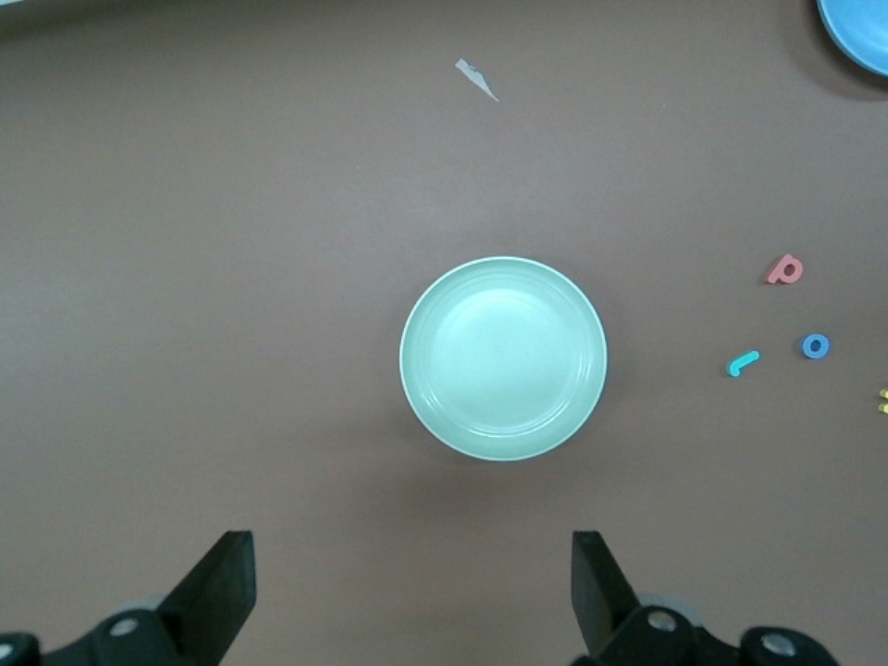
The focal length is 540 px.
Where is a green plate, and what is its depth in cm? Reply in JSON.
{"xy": [504, 347], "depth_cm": 53.3}
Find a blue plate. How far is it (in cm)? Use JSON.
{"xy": [855, 24], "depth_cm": 48.6}
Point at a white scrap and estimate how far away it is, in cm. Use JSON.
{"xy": [473, 75], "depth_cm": 51.6}
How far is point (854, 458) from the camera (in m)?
0.537
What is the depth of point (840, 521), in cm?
54.4
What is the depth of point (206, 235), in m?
0.538
